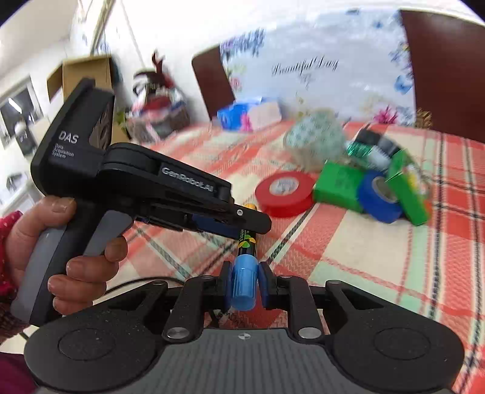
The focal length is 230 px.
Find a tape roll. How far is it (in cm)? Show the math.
Position in the image: (283, 195)
Edges: (255, 194), (312, 194)
Span in pixels = 312 - 255 = 57 px
Real span: about 7.0 cm
Depth = focal length * real span / span in pixels = 230 * 7.0 / 57 = 28.2 cm
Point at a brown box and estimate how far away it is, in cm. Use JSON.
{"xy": [100, 68], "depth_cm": 86.4}
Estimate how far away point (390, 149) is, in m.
0.220
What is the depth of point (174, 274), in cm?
22.9
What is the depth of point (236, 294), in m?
0.116
